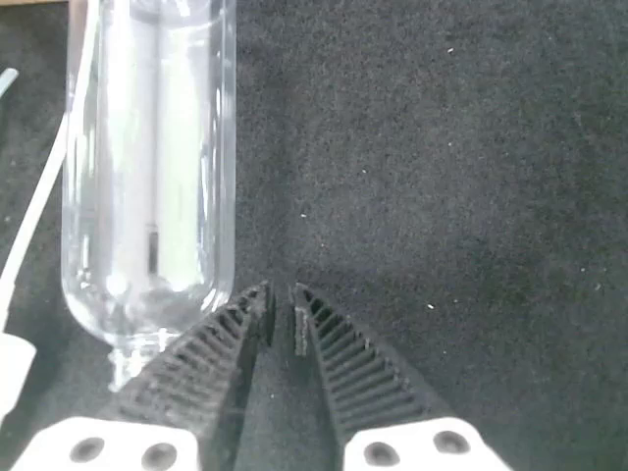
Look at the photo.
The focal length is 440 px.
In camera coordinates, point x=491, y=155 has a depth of 14.5 centimetres.
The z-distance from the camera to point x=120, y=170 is 13.2 centimetres.
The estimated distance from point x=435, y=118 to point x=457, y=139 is 1.0 centimetres.
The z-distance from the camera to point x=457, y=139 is 14.5 centimetres.
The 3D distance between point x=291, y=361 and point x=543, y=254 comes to 8.7 centimetres.
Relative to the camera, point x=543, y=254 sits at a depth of 14.4 centimetres.
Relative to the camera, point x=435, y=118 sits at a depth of 14.5 centimetres.
